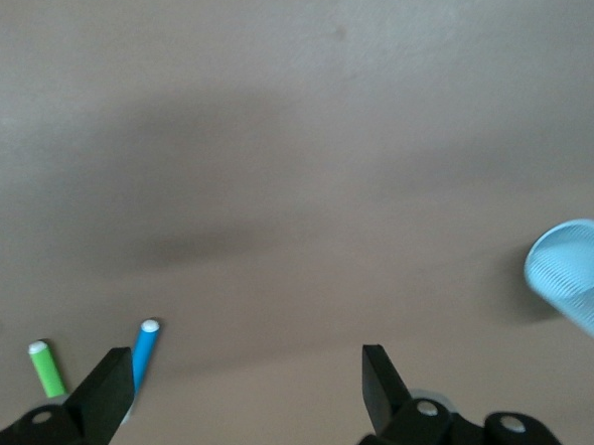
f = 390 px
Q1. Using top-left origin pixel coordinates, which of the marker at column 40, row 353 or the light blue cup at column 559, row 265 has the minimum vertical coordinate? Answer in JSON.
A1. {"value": "the light blue cup"}

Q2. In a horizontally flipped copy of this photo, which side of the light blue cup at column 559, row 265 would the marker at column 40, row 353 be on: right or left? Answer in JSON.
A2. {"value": "right"}

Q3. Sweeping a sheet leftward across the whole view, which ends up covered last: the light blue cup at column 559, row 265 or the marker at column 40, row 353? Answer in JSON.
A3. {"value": "the marker"}

